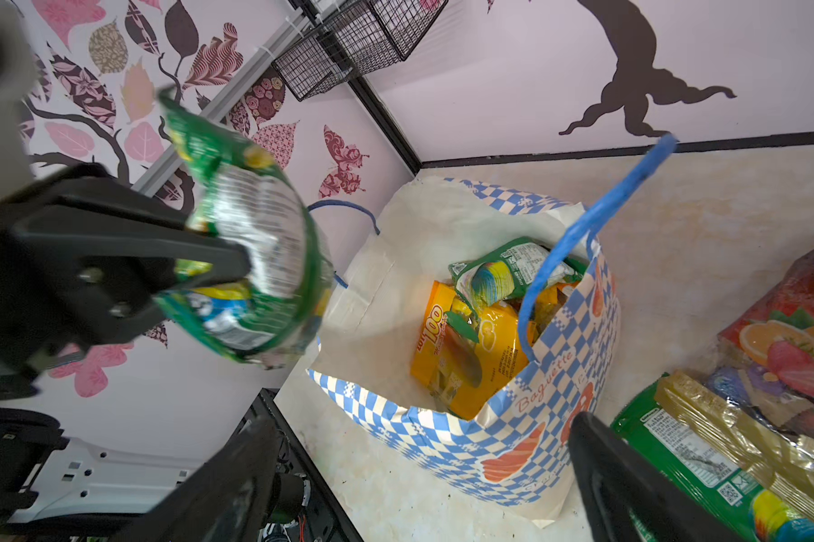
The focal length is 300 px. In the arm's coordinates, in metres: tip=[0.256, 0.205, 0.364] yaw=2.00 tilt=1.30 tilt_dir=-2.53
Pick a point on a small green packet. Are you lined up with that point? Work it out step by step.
Small green packet: pixel (503, 276)
Where the gripper would land, going straight down: (610, 540)
Offset right in the image ~ -0.010 m
Offset up in the image ~ 0.209 m
Image right, in the arm's axes = (cos(yaw), sin(yaw)) = (cos(2.00), sin(2.00)) = (-0.416, 0.909)
Image up, in the arm's axes = (-sin(yaw), cos(yaw)) = (-0.909, -0.416)
Move = offset right * image right + offset up * image up = -0.010 * (-0.416, 0.909) + 0.209 * (-0.909, -0.416) = (-0.186, -0.096) m
Target = tip + move = (0.256, 0.205) + (-0.186, -0.096) = (0.070, 0.109) m
Length of the move = sqrt((-0.186)**2 + (-0.096)**2) = 0.209 m
Lined up (within 0.02 m)? 0.209 >= 0.02, so no
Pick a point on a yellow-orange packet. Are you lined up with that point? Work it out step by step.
Yellow-orange packet: pixel (474, 357)
Where the gripper would land, going straight down: (610, 540)
Offset right in the image ~ -0.081 m
Offset up in the image ~ 0.160 m
Image right, in the arm's axes = (cos(yaw), sin(yaw)) = (cos(2.00), sin(2.00)) = (-0.416, 0.909)
Image up, in the arm's axes = (-sin(yaw), cos(yaw)) = (-0.909, -0.416)
Move = offset right * image right + offset up * image up = -0.081 * (-0.416, 0.909) + 0.160 * (-0.909, -0.416) = (-0.112, -0.140) m
Target = tip + move = (0.256, 0.205) + (-0.112, -0.140) = (0.144, 0.065) m
Length of the move = sqrt((-0.112)**2 + (-0.140)**2) = 0.179 m
Lined up (within 0.02 m)? 0.179 >= 0.02, so no
